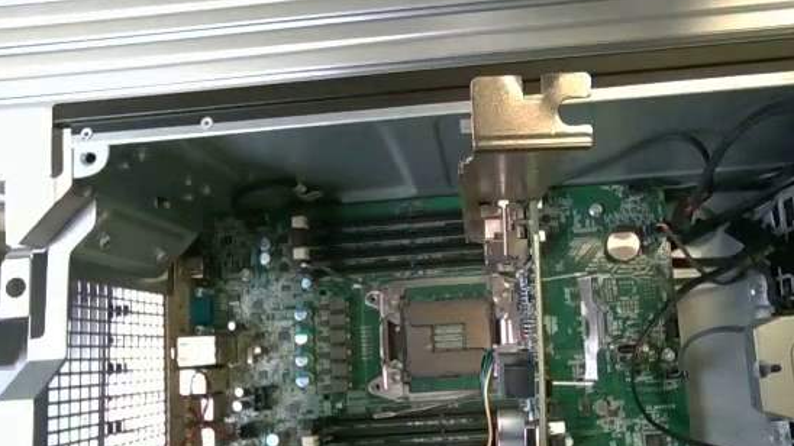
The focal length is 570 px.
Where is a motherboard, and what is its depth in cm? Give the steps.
Location: (360, 320)
Edges: (227, 404), (628, 381)
Apparent size = √((628 − 227)² + (404 − 381)²) = 402 px
Physical size ≈ 24.8 cm
Distance = focal length × physical size ÷ apparent size = 570 × 24.8 ÷ 402 = 35.2 cm
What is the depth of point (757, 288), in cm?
36.1
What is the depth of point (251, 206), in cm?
36.0
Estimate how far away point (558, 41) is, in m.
0.399
